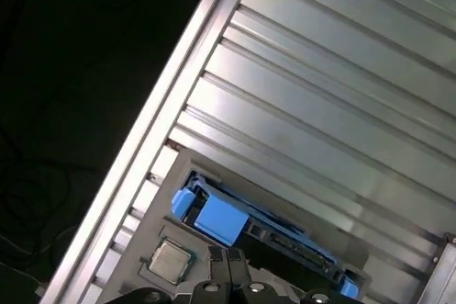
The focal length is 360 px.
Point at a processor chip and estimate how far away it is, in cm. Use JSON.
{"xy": [171, 260], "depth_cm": 34.9}
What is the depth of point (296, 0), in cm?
38.0
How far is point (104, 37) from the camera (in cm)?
120.9
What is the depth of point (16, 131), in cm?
120.3
